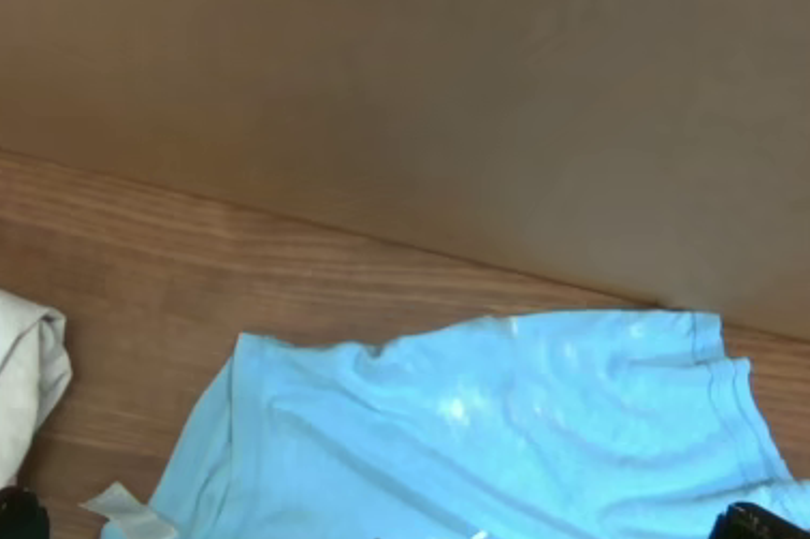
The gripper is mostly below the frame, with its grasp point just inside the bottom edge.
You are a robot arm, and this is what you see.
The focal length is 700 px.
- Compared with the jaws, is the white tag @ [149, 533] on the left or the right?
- left
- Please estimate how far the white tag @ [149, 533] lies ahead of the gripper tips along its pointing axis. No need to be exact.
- 20 centimetres
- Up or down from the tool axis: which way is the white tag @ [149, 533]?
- down
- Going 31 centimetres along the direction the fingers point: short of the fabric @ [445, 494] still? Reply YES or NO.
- NO
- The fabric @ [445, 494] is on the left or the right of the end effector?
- right
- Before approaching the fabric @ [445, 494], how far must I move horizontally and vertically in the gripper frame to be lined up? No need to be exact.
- right 4 centimetres, then down 22 centimetres
